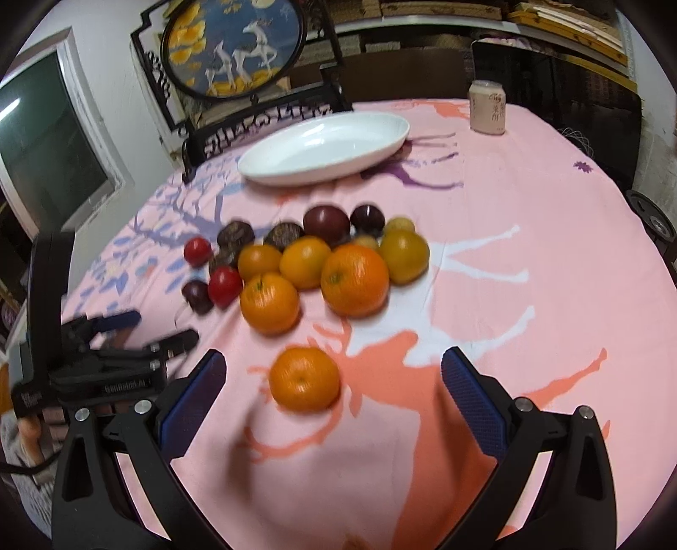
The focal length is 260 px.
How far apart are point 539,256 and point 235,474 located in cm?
26.2

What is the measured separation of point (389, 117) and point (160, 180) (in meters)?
1.351

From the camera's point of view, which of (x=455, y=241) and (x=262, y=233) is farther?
(x=262, y=233)

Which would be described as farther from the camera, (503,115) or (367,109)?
(367,109)

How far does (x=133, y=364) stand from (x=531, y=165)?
1.466 feet

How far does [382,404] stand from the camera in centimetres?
12.8

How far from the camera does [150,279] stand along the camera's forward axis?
260mm

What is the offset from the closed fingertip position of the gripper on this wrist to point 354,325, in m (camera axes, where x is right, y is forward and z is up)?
(0.011, 0.036, 0.005)

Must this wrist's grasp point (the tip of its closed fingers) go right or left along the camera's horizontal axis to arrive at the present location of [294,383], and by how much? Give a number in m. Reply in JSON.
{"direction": "left", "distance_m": 0.021}

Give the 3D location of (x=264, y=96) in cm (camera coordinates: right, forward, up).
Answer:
(-35.3, 104.0, 89.5)

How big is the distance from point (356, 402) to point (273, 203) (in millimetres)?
241

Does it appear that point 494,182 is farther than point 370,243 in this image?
Yes

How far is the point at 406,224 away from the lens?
19.0cm

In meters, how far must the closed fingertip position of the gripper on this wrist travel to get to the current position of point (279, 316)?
0.049

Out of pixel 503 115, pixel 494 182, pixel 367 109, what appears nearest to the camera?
pixel 494 182

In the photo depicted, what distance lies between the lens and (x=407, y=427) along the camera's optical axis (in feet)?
0.379

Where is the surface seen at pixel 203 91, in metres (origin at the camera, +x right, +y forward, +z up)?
(-0.274, 0.389, 0.384)

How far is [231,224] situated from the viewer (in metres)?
0.253

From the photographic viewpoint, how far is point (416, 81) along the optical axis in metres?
0.852

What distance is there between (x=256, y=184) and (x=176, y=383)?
1.057 feet

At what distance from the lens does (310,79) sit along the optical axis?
975mm

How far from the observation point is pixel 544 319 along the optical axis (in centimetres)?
13.0

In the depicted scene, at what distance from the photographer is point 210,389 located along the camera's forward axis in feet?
0.307

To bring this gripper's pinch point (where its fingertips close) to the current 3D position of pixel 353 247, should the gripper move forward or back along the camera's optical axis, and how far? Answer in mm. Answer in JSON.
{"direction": "forward", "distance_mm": 34}

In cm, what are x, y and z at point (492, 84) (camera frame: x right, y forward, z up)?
(25.5, 27.5, 31.0)

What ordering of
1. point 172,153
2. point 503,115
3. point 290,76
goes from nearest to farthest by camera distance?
point 503,115, point 290,76, point 172,153

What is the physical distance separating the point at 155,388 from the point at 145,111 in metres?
1.539
